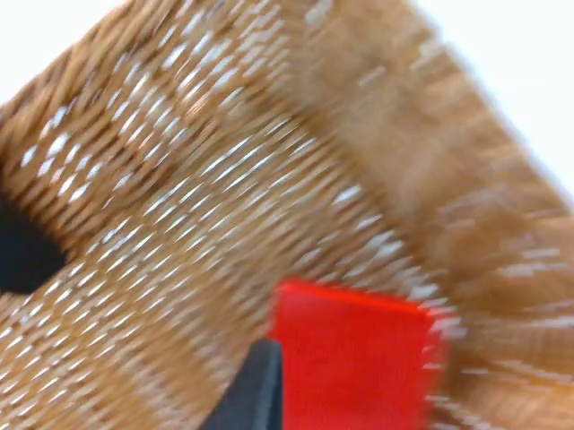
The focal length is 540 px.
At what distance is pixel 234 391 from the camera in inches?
3.49
